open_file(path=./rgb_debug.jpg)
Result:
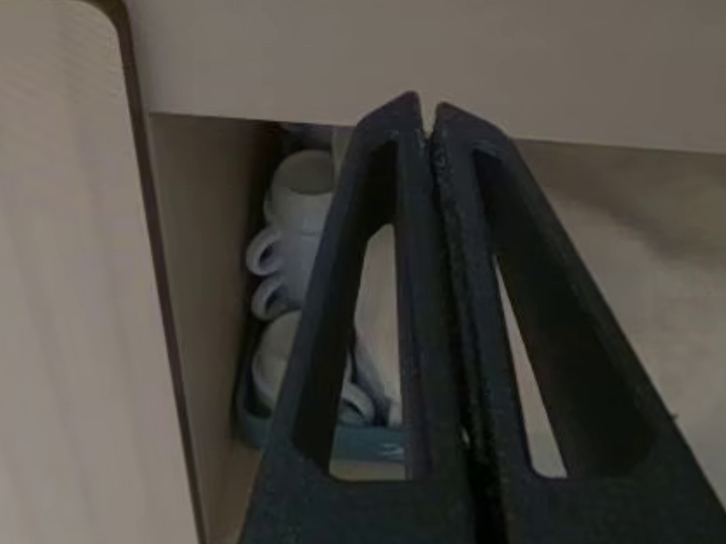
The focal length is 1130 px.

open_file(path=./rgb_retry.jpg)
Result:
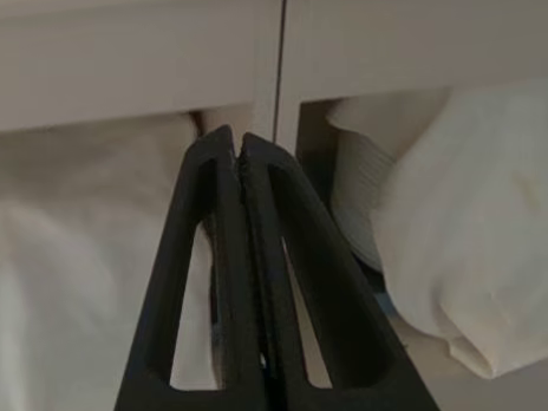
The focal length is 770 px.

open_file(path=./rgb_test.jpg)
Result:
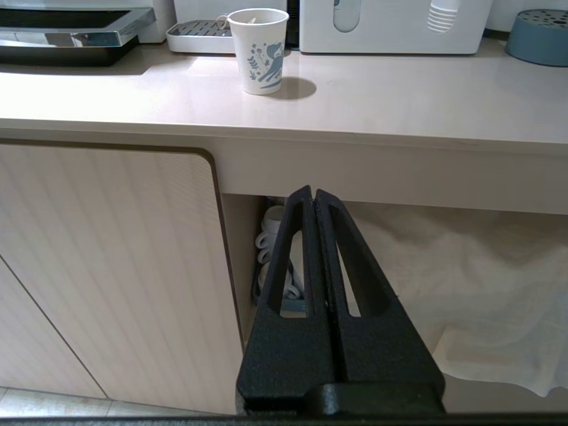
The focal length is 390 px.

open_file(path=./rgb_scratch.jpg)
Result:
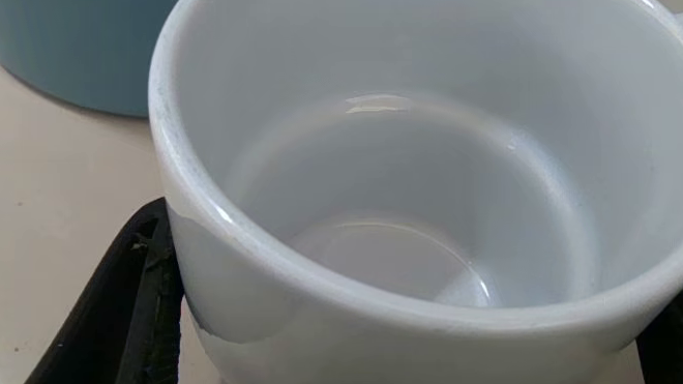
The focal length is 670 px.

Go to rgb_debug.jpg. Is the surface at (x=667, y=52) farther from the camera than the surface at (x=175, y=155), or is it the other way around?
surface at (x=175, y=155)
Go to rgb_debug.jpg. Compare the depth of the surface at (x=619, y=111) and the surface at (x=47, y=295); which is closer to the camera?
surface at (x=619, y=111)
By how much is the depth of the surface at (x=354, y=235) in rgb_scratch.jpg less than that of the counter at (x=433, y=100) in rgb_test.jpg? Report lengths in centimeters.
35.6
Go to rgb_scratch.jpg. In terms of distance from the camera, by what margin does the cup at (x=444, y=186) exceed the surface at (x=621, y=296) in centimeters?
6.7
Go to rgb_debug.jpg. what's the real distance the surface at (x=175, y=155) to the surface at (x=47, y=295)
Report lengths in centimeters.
10.3
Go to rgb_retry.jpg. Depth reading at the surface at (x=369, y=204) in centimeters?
84.7
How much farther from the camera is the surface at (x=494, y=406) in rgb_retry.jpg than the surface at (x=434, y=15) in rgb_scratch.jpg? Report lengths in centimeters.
82.7
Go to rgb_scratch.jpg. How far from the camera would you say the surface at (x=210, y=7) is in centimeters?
9.8
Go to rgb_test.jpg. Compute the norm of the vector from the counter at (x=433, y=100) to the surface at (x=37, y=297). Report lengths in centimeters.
78.4
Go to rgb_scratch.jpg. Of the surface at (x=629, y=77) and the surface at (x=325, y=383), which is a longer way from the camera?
surface at (x=629, y=77)
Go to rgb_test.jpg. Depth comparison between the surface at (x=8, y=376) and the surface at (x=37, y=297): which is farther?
surface at (x=8, y=376)
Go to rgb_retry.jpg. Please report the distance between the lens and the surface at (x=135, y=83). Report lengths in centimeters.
50.7
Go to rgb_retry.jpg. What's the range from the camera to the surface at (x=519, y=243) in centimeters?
85.6
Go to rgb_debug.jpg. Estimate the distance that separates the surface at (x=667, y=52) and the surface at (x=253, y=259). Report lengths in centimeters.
43.0
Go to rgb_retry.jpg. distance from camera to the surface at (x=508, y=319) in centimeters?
87.6
